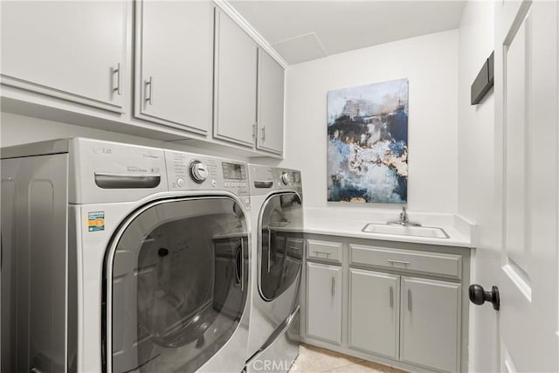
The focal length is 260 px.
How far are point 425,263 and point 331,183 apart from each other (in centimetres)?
100

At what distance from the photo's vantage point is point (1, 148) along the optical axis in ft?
2.65

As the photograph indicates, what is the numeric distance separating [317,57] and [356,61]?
365mm

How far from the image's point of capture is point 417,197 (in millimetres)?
2109

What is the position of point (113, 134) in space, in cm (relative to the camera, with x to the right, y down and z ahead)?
(-90, -28, 143)

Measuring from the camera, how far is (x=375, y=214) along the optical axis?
2.21m

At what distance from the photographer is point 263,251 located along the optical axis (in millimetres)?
1271

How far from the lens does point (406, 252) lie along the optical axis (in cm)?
165

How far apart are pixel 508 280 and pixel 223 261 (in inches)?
34.2

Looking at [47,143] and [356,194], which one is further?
[356,194]

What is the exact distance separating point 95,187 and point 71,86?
61 centimetres

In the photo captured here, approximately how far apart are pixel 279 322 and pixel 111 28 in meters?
1.64

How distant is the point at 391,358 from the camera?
1.69 metres

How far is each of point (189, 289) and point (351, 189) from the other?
1.71 meters

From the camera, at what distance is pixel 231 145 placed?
182cm

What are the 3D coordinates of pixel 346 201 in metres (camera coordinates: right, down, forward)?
(0.58, 0.13, 2.30)

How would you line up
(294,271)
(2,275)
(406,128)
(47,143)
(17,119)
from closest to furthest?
(47,143)
(2,275)
(17,119)
(294,271)
(406,128)

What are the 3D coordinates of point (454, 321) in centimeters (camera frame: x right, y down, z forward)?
(102, 79, 153)

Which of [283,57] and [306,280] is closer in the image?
[306,280]

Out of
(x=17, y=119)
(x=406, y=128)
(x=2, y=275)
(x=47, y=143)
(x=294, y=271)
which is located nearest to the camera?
(x=47, y=143)

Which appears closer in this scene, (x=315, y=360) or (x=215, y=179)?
(x=215, y=179)

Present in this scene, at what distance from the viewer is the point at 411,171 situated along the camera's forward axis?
2119 mm

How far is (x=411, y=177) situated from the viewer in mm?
2119
